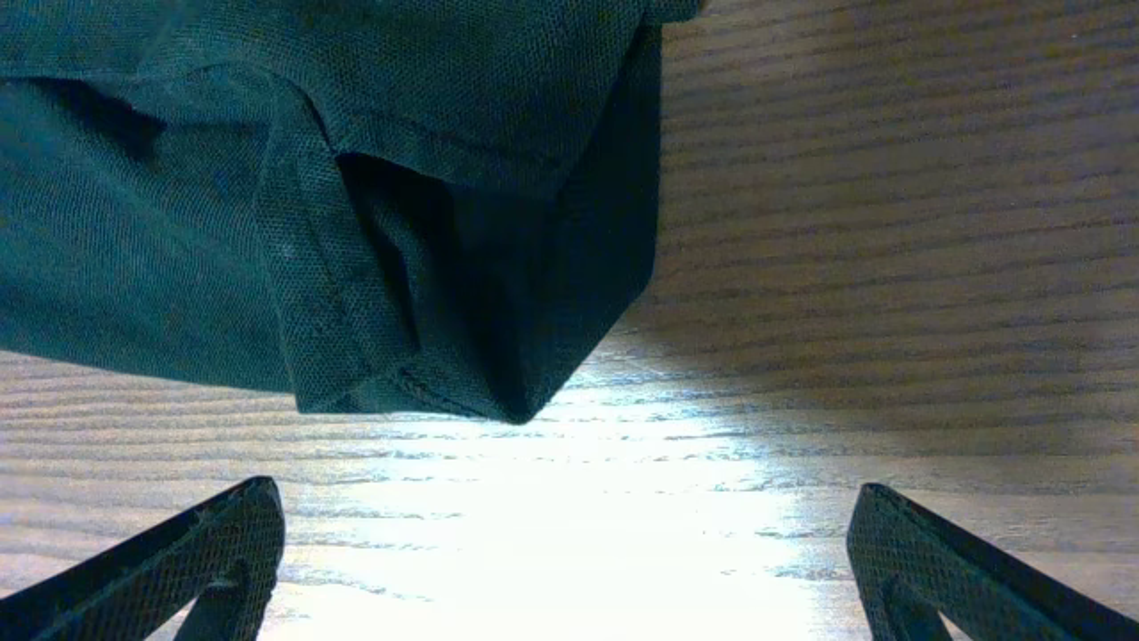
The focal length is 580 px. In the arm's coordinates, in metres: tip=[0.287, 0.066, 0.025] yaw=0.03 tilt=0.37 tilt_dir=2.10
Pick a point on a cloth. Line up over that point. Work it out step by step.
Cloth: at (330, 186)
Where the gripper would land: (595, 452)
Error right in the image ≈ -0.049 m
Error up in the image ≈ 0.058 m
Image right, in the arm's axes = (cos(yaw), sin(yaw)) = (cos(0.03), sin(0.03)) = (1.000, 0.030)
Image up, in the arm's axes = (-sin(yaw), cos(yaw)) = (-0.030, 1.000)
Move = error right × image right + error up × image up = -0.049 × (1.000, 0.030) + 0.058 × (-0.030, 1.000) = (-0.051, 0.057) m
New position = tip + move = (0.287, 0.066) + (-0.051, 0.057) = (0.236, 0.123) m
Length of the move = √((-0.051)² + 0.057²) = 0.076 m
Lined up before the move (within 0.02 m)? 0.076 ≥ 0.02, so no
